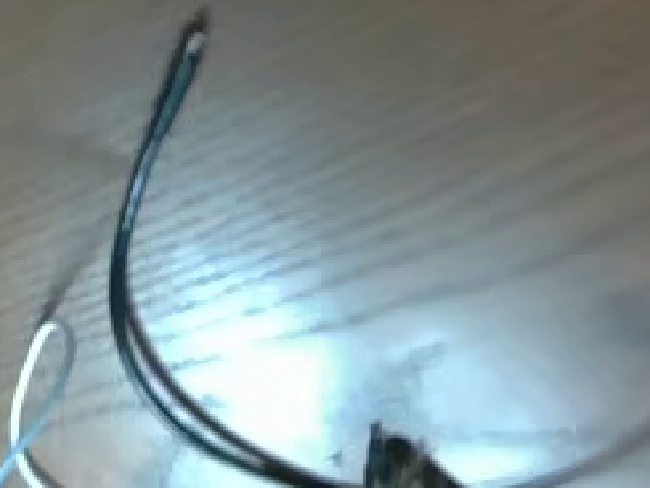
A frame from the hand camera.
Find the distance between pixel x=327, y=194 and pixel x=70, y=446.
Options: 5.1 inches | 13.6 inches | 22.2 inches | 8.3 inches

5.1 inches

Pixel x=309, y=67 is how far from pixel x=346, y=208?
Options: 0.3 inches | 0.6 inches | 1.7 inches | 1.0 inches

1.7 inches

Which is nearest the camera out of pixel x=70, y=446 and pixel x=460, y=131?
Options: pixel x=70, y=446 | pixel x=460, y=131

pixel x=460, y=131

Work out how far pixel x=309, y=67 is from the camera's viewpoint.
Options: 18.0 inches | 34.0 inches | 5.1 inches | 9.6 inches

9.6 inches

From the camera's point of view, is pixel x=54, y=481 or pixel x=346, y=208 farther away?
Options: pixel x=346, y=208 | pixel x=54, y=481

pixel x=54, y=481

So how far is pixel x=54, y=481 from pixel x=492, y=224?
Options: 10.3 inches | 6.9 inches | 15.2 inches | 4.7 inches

6.9 inches

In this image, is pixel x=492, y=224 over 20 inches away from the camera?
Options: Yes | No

No

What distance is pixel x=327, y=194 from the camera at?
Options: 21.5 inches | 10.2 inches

10.2 inches

